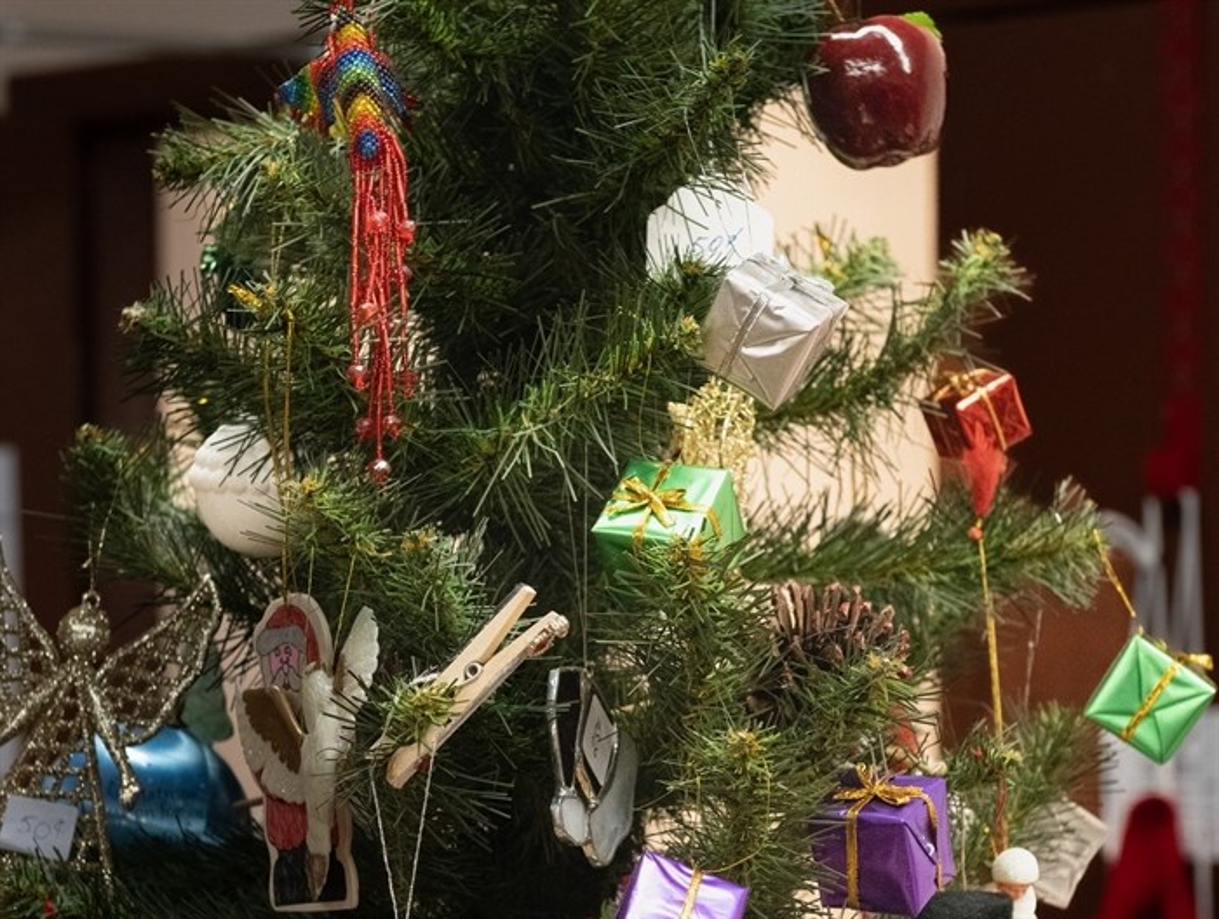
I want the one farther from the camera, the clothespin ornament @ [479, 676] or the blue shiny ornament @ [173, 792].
The blue shiny ornament, by depth.
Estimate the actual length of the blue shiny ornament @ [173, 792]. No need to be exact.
Estimated 0.07 m.
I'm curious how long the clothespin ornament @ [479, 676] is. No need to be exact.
I make the clothespin ornament @ [479, 676] about 0.08 m.
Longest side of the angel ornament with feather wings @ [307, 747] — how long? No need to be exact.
About 0.11 m, I think.
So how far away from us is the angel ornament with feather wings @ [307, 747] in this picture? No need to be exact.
That's 0.97 m.
